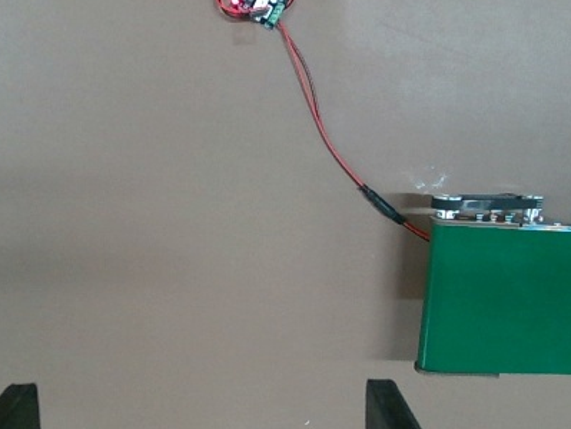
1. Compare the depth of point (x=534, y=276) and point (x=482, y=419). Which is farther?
Farther: point (x=482, y=419)
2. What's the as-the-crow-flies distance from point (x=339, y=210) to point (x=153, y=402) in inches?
About 11.7 inches, straight-line.
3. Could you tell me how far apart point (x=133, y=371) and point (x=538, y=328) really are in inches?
~16.6 inches
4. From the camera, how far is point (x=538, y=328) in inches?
It's about 22.5 inches away.
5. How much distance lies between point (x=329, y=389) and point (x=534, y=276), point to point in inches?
That's roughly 9.8 inches.
